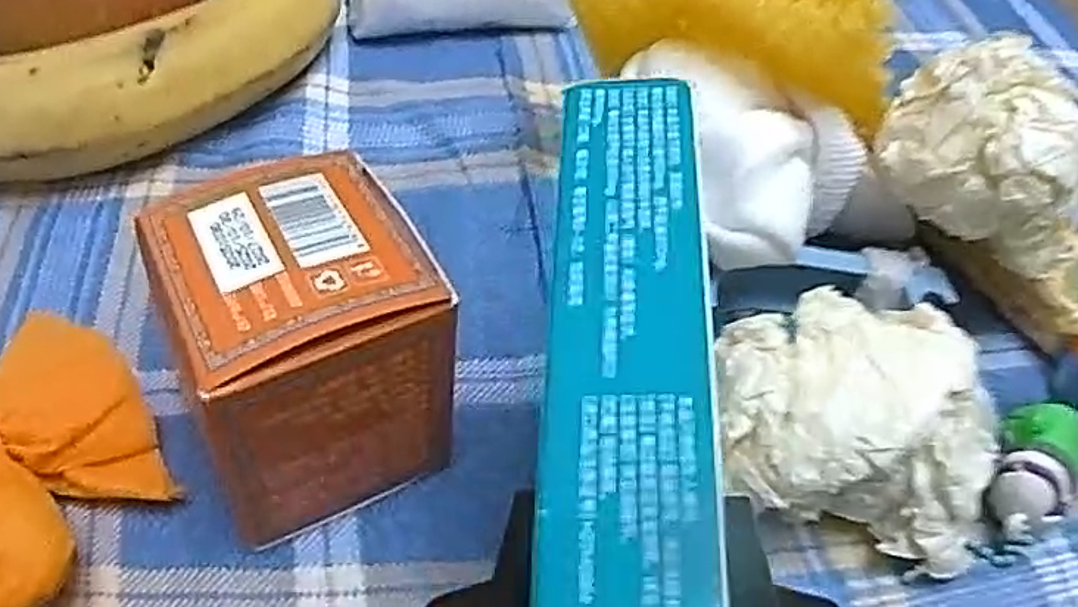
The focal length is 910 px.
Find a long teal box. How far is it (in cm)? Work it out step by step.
Location: (631, 376)
Endpoints: (539, 422), (714, 422)
Span in pixels = 714 - 539 = 175 px
Physical span: about 1.9 cm
Distance from the camera = focal length * physical span / span in pixels = 910 * 1.9 / 175 = 9.9 cm
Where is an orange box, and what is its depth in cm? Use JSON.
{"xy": [304, 332], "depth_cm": 12.7}
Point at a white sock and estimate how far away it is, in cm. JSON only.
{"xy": [775, 170], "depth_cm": 19.3}
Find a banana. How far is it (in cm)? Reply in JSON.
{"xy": [112, 96], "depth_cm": 19.0}
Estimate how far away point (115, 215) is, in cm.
19.9
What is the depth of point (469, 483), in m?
0.172
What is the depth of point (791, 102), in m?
0.210
